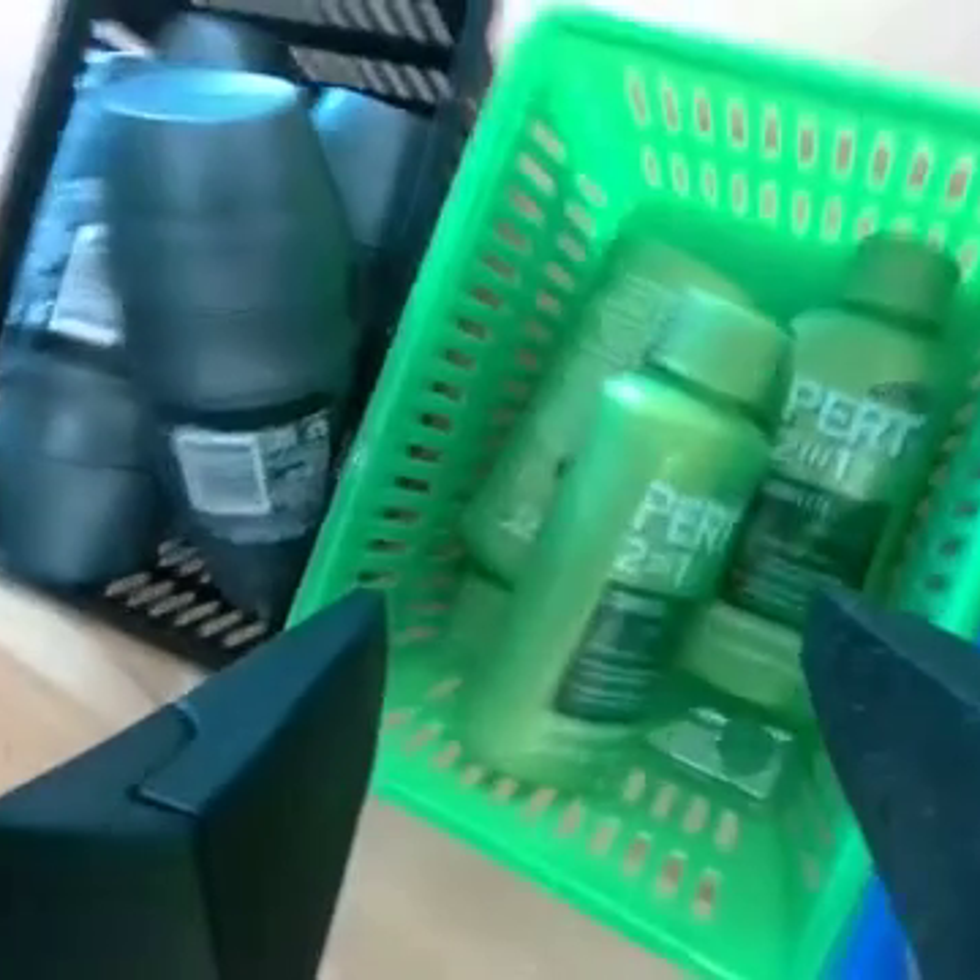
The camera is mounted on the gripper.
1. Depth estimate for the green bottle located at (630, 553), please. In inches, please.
6.4
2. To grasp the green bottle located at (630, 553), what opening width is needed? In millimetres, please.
35
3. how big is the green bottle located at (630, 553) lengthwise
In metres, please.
0.099
